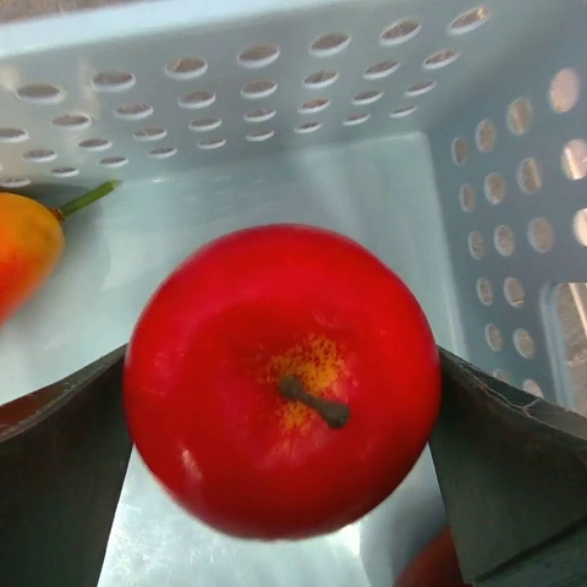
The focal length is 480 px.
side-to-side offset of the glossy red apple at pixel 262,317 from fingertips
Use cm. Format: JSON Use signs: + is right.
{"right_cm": -0.3}
